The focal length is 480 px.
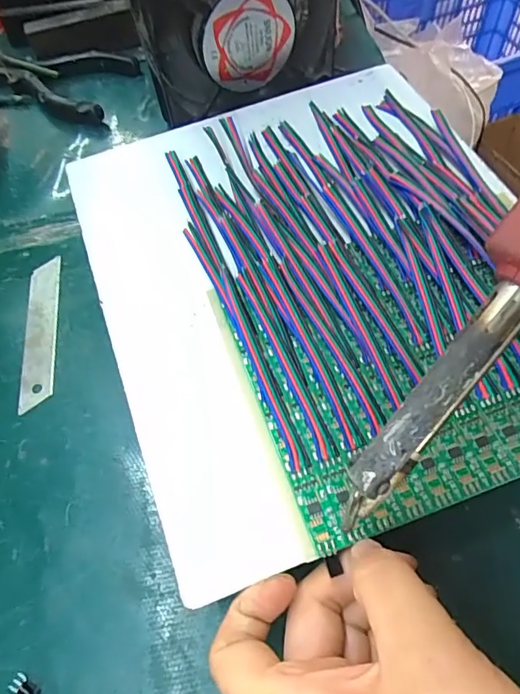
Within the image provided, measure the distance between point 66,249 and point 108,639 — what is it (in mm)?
220

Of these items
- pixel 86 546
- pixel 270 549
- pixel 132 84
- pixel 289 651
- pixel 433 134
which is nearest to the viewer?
pixel 289 651

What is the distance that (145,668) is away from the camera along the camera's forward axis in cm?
19.3

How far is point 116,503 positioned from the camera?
226mm

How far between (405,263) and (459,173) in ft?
0.221

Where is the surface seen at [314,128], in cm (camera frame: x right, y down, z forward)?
(3.1, -12.5, 27.6)

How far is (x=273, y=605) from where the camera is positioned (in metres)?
0.167

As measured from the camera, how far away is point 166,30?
28.3cm

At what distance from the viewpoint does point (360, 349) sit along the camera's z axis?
0.217m

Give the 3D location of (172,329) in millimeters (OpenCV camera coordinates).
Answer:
(-42, -8, 231)

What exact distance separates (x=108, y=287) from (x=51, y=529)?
11.8 centimetres

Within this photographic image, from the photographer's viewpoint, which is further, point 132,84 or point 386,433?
point 132,84

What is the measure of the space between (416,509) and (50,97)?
1.218 feet

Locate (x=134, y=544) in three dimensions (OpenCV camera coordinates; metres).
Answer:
(-0.056, 0.089, 0.217)

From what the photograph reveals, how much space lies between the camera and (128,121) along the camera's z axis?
36.2cm

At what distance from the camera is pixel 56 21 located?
383 mm

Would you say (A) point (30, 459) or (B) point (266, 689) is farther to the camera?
(A) point (30, 459)

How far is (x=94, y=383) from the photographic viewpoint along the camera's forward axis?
0.259 metres

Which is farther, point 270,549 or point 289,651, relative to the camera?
point 270,549

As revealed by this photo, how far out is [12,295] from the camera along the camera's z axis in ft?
0.946

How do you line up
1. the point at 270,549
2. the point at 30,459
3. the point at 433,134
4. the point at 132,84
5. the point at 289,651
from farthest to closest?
the point at 132,84 > the point at 433,134 > the point at 30,459 > the point at 270,549 > the point at 289,651

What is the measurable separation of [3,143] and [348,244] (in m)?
0.276

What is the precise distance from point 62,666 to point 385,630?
0.460 feet
